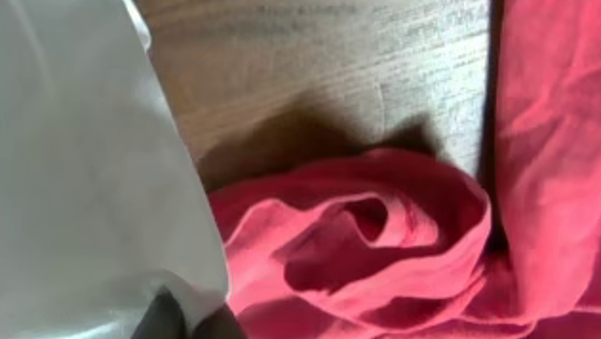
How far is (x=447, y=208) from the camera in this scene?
0.219 metres

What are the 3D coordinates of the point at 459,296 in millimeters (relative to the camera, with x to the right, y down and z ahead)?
(59, 48, 260)

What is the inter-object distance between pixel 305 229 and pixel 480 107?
0.073m

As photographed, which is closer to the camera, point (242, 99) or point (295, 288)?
point (242, 99)

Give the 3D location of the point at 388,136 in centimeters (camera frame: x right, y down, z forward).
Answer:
(2.9, -1.2, 21.9)

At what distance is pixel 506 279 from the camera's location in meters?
0.258

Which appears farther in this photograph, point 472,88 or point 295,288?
point 295,288

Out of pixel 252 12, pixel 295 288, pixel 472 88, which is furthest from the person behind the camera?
pixel 295 288

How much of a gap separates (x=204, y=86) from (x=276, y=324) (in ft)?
0.384

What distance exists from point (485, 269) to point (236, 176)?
0.108 metres

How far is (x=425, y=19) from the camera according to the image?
190mm

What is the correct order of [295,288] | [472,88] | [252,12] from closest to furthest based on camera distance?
[252,12] → [472,88] → [295,288]

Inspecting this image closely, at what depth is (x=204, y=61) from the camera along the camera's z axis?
0.183 meters

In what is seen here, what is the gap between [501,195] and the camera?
0.770 ft

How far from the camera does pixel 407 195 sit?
213 mm

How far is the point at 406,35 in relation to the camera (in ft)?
0.631

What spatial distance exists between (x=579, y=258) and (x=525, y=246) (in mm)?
21

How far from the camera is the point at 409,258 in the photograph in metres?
0.222

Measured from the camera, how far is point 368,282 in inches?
9.14

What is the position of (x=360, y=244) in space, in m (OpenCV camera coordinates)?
(0.020, 0.026, 0.231)

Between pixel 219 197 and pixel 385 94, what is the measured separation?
66mm

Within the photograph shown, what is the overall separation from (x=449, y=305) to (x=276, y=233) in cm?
7.9

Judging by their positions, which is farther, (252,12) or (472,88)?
(472,88)
